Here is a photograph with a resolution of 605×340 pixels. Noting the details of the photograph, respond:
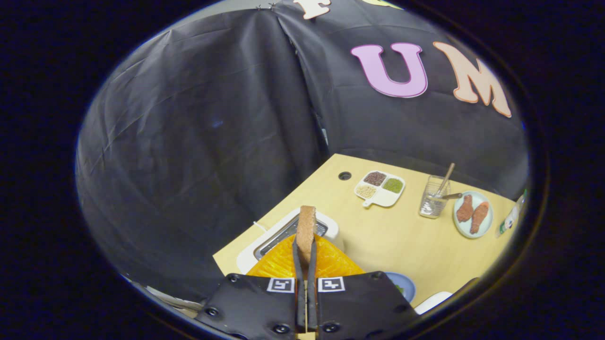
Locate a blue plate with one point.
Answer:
(405,285)

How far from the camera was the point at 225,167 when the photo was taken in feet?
1.807

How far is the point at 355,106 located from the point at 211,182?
0.733m

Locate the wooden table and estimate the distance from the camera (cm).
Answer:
(387,235), 35.3 cm

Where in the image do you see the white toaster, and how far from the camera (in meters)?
(331, 229), 0.249 meters

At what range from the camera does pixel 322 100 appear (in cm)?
69.9

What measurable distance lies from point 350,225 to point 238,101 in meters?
0.653

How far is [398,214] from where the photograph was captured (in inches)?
15.59

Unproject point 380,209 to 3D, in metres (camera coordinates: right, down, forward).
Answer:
(0.230, 0.119, 0.434)

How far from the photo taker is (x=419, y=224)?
0.341 metres

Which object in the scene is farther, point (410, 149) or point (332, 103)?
point (332, 103)

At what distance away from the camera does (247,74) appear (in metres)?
0.486

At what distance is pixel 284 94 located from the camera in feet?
2.082

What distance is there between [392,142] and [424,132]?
17.5 cm

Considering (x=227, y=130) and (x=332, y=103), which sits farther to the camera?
(x=332, y=103)

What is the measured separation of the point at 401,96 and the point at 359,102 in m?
0.209

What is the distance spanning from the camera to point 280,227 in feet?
0.938

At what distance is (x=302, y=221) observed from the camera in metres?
0.137

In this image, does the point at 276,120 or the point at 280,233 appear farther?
the point at 276,120

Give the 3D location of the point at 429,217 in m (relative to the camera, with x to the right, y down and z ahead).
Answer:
(0.366, 0.141, 0.336)
